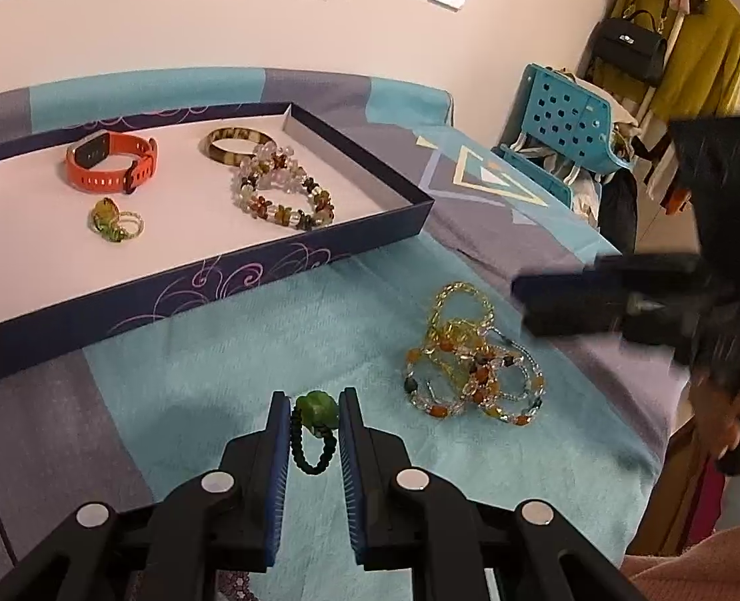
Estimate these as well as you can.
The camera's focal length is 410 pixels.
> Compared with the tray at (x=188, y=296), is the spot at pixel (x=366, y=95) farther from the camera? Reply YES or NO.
YES
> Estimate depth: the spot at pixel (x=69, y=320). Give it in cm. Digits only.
13.4
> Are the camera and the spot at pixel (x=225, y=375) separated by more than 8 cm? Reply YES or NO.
YES
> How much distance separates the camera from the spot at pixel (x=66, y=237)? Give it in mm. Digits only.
187
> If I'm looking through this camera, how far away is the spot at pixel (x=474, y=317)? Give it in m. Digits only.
0.259
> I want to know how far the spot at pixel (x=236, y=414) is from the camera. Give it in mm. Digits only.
158
